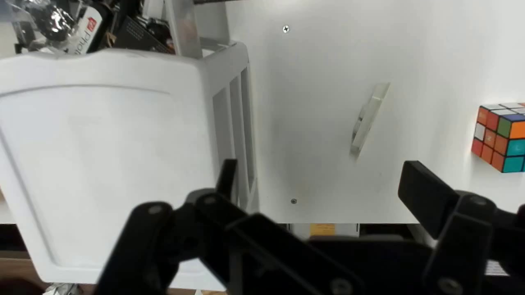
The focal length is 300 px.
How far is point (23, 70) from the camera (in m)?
0.197
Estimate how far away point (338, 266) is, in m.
0.073
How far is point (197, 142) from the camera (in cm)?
20.5
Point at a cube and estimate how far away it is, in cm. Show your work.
Position in the image: (498, 141)
Edges: (498, 104), (498, 170)
Span in the image = 170 - 104 = 66 px
Real span: about 7.3 cm
Distance = focal length * real span / span in the image = 300 * 7.3 / 66 = 33.2 cm
